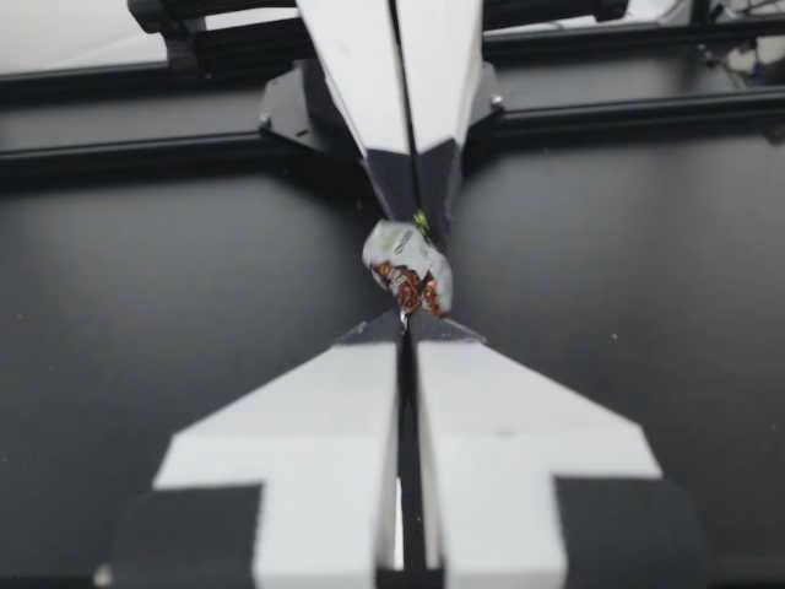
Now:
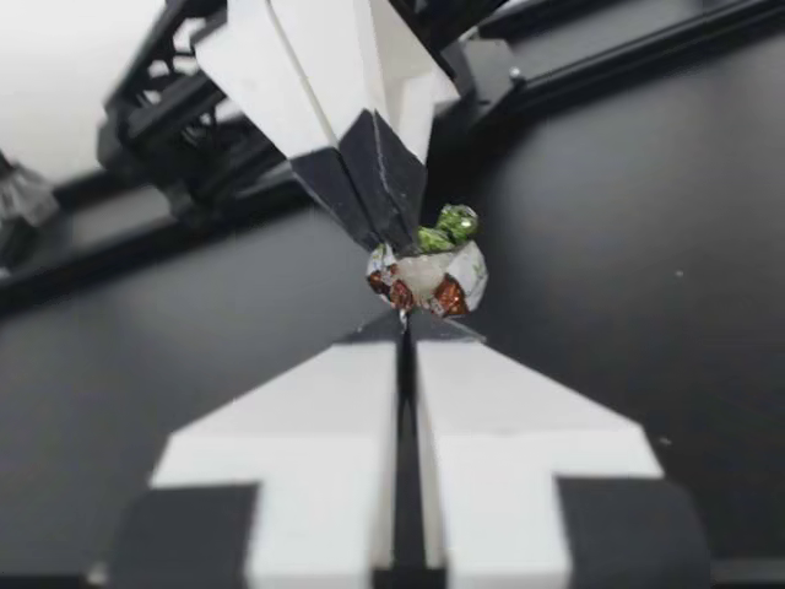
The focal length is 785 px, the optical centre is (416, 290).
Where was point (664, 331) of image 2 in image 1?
[583, 386]
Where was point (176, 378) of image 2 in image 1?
[78, 309]
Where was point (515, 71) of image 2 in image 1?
[497, 99]
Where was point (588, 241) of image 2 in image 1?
[528, 280]
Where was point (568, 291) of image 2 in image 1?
[500, 324]
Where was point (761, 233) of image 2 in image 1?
[690, 317]
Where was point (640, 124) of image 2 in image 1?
[599, 183]
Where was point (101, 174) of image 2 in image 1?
[39, 76]
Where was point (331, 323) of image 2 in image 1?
[257, 295]
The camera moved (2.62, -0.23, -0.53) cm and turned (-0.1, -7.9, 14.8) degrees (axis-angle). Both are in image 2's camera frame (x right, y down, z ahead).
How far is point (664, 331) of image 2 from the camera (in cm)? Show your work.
Same point in image 1: (583, 386)
Lens distortion: small
With the camera's turn undone = (583, 386) rotated by (0.1, 7.9, -14.8) degrees = (719, 327)
Disparity in x = 719 - 664 = 55 px
Pixels from centre = 719 - 416 = 303 px
Depth = (focal length * move right - pixels from centre * move ahead) / disparity = (785 * 2.62 - 303 * (-0.53)) / 55 = (2056.7 - (-160.59)) / 55 = 2217.29 / 55 = 40.3 cm
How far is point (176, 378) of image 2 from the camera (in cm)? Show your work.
Same point in image 1: (78, 309)
Lens distortion: small
With the camera's turn undone = (78, 309) rotated by (0.1, 7.9, -14.8) degrees = (214, 375)
Disparity in x = 214 - 176 = 38 px
Pixels from centre = 214 - 416 = -202 px
Depth = (focal length * move right - pixels from centre * move ahead) / disparity = (785 * 2.62 - (-202) * (-0.53)) / 38 = (2056.7 - 107.06) / 38 = 1949.64 / 38 = 51.3 cm
